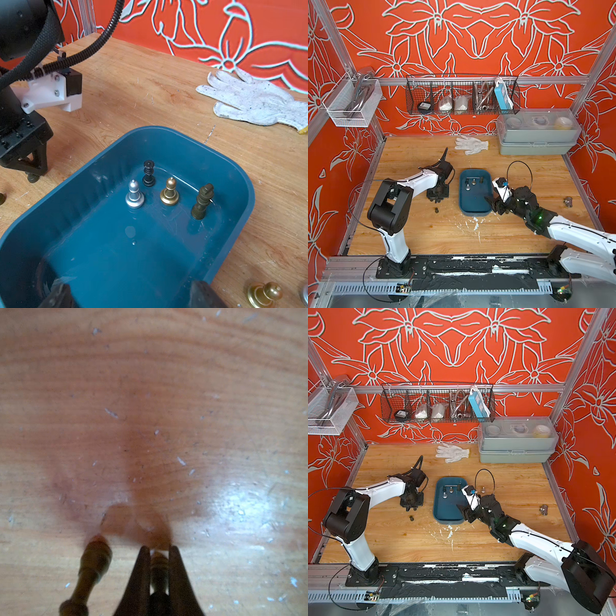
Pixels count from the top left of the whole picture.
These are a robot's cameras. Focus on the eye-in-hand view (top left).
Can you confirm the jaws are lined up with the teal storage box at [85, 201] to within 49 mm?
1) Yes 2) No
2) No
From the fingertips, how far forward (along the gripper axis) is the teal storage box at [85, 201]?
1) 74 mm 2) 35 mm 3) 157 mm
3) 157 mm
